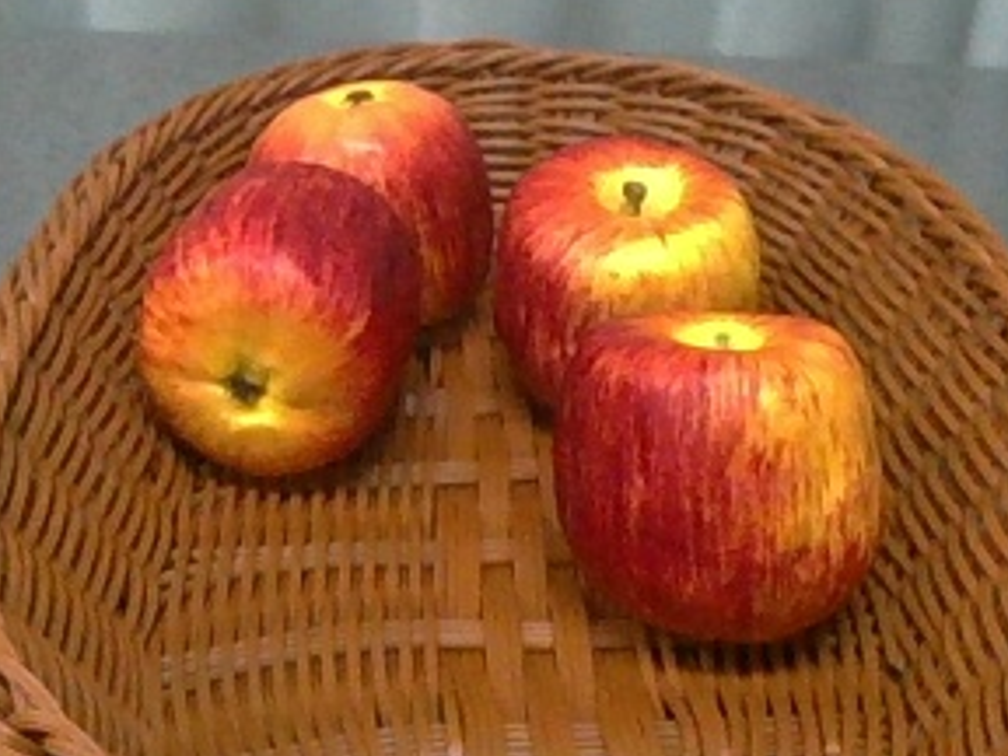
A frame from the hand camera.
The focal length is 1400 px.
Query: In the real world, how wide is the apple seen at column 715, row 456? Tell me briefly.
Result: Edge to edge, the apple seen at column 715, row 456 spans 6.3 centimeters.
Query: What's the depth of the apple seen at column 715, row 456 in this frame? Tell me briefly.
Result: The camera sees the apple seen at column 715, row 456 at a depth of 26.1 centimeters.
